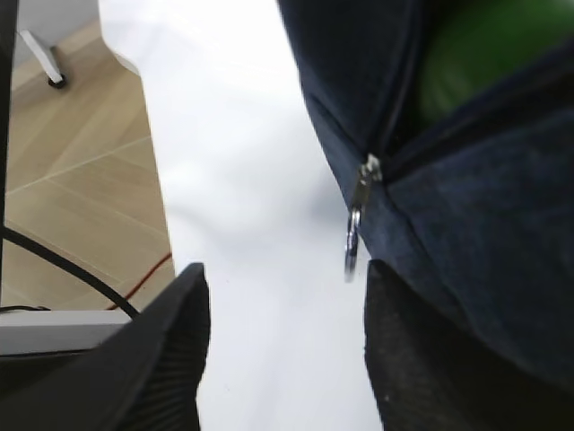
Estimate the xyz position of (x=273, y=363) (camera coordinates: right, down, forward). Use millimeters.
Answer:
(-7, 75, 203)

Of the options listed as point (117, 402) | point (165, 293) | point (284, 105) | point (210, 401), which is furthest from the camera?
point (284, 105)

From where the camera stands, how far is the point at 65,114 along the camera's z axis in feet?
4.380

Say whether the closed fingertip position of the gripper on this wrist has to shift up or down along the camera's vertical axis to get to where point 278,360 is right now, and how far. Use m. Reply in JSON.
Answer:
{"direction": "down", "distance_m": 0.049}

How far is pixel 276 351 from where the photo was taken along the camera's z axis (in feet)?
0.674

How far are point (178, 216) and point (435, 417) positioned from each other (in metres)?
0.206

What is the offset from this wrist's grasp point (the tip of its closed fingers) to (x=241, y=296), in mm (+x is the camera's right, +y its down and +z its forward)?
(-23, 24, 101)

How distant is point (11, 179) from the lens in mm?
1256

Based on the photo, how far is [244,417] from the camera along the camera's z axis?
19.5 cm

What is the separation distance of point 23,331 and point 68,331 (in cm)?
5.4

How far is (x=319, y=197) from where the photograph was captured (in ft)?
0.785

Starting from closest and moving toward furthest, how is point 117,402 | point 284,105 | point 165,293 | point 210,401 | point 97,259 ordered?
point 117,402 → point 165,293 → point 210,401 → point 284,105 → point 97,259

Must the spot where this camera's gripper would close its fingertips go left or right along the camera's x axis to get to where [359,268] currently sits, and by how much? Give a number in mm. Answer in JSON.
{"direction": "right", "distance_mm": 35}

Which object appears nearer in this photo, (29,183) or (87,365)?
(87,365)

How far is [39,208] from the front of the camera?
1189 mm

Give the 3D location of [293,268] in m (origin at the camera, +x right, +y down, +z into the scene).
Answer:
(0.002, 0.035, 0.223)

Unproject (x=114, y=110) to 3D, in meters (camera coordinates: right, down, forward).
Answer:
(-0.512, -0.258, 1.297)

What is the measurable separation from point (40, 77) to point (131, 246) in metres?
0.739

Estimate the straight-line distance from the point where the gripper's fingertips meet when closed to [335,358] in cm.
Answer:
9.2

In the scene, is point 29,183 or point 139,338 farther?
point 29,183

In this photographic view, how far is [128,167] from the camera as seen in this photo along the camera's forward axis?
1.195 meters

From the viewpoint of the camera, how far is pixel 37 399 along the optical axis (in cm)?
6.2

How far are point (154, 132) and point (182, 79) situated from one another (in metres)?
0.046

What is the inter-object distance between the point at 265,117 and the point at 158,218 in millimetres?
892

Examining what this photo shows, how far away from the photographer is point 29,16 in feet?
4.205

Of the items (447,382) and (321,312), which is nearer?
(447,382)

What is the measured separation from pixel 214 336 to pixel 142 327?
0.138 meters
